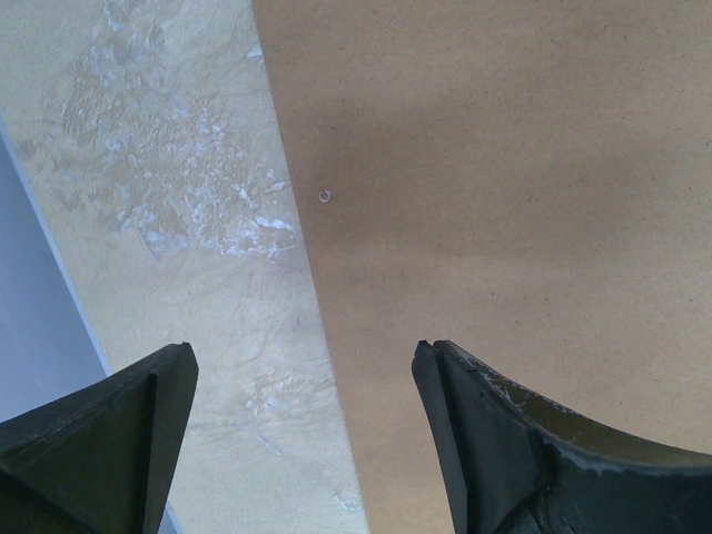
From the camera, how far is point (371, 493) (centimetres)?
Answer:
approx. 23.8 cm
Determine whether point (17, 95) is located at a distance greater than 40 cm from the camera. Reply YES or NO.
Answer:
NO
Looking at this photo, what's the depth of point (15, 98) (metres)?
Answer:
approx. 0.203 m
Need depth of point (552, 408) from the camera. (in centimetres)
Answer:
approx. 9.3 cm
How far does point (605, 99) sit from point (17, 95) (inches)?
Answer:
approx. 9.3 in
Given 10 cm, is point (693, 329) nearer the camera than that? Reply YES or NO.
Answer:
NO
